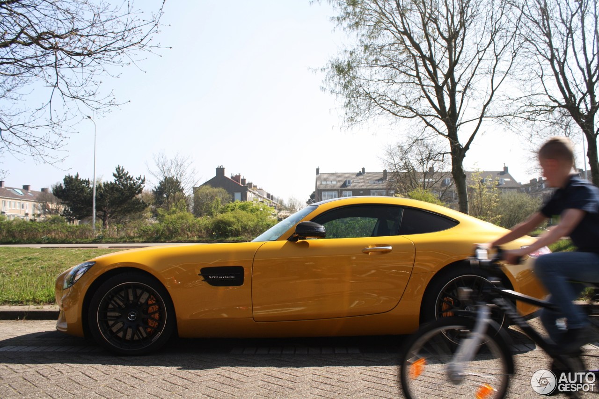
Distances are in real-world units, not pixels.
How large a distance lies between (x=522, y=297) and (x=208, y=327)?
8.08 ft

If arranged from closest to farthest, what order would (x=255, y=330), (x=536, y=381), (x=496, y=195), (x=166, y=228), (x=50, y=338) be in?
(x=536, y=381)
(x=255, y=330)
(x=50, y=338)
(x=166, y=228)
(x=496, y=195)

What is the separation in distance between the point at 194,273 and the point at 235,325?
1.84 feet

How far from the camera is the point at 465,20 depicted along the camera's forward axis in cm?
1761

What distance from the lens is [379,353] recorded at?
3.76 metres

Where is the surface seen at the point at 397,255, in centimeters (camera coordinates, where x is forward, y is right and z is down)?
(371, 84, 48)

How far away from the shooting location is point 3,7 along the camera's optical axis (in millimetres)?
7246

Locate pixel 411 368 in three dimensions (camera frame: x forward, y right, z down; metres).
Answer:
(2.31, 0.60, 0.90)

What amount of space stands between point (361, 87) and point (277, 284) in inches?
666

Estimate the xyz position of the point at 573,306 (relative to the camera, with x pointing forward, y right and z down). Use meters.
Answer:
(2.29, 1.45, 0.57)

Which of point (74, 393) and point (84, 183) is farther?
point (84, 183)

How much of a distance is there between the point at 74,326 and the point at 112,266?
0.62m

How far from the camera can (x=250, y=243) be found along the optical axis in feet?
12.8

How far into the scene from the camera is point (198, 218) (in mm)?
26969

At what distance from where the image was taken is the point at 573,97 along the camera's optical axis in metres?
16.5

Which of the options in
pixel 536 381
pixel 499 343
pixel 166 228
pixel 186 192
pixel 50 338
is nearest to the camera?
pixel 499 343

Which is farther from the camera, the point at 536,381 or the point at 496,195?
the point at 496,195

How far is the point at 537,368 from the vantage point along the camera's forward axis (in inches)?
131

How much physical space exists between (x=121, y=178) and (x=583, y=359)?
5072 centimetres

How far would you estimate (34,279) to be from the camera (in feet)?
22.8

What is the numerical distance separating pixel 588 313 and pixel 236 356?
262cm

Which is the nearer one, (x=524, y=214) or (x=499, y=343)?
(x=499, y=343)

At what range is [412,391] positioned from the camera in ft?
7.55
